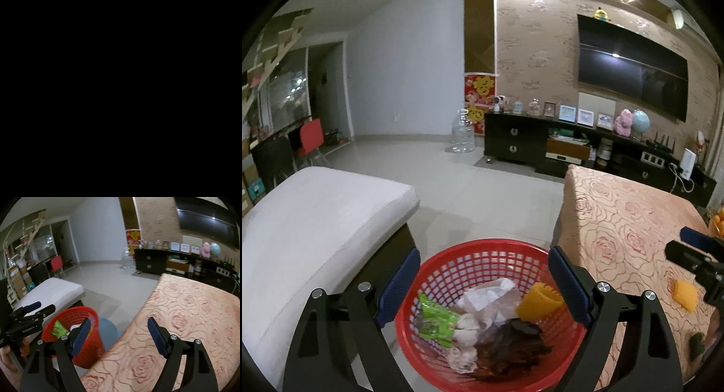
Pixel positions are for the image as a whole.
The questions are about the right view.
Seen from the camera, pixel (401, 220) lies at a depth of 1.4 feet.
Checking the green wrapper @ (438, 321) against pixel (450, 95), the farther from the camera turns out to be pixel (450, 95).
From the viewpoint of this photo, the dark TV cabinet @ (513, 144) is 4.7 feet away.
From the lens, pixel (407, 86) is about 6.3 feet away.
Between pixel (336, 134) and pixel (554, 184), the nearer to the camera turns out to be pixel (554, 184).
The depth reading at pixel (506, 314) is 0.8 feet.
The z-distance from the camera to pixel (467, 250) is 0.8 feet.
